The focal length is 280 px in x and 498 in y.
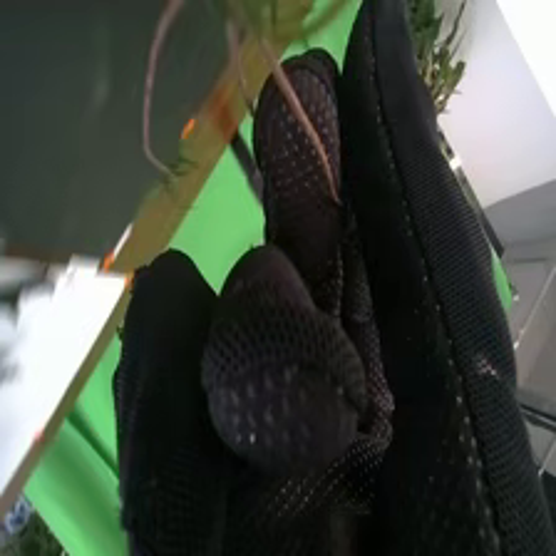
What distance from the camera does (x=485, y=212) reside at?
12.042 ft

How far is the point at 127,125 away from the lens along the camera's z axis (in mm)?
223

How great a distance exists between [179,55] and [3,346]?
0.650 ft

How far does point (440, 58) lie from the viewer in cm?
310.3

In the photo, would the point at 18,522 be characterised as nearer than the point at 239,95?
No

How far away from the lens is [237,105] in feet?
1.31

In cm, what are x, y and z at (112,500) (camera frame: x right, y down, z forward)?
(-76.2, 57.4, 126.3)

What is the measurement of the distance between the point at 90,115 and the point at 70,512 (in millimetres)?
1426

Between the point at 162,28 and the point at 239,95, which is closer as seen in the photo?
the point at 162,28

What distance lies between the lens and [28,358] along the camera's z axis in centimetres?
26.9

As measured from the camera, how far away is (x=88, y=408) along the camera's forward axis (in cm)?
127.7

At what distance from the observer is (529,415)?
2533 millimetres

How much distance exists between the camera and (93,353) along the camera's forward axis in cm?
40.1

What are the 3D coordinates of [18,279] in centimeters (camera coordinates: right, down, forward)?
(-19.5, 0.1, 20.7)

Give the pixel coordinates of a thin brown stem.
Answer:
(299,115)

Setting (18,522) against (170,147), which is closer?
(170,147)

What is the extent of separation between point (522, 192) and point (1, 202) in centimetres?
433.9

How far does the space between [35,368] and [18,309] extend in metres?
0.09
